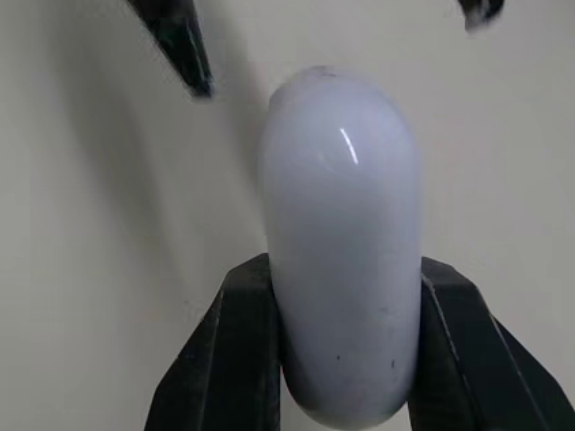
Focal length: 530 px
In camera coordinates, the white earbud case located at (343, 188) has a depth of 63 mm.
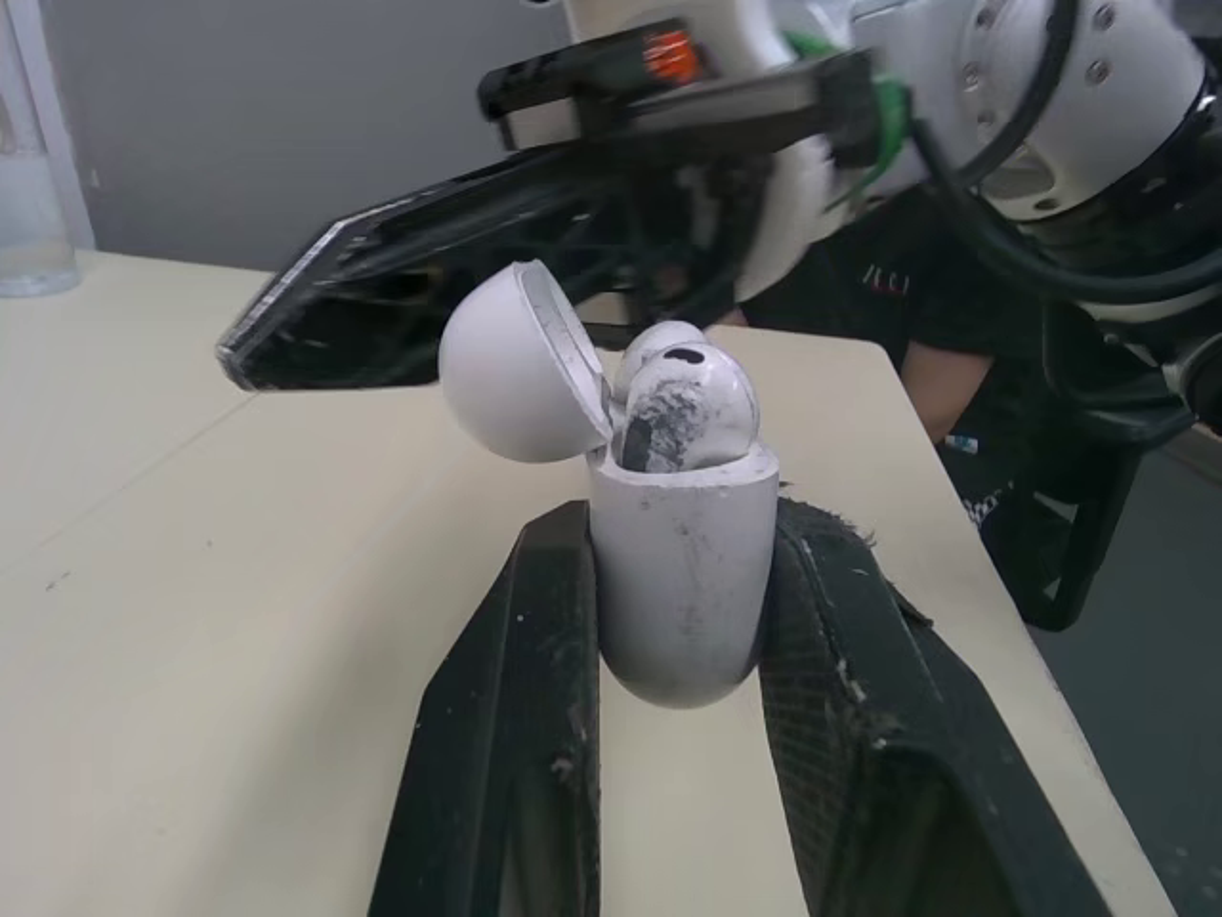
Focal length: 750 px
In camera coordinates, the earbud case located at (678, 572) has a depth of 75 mm.
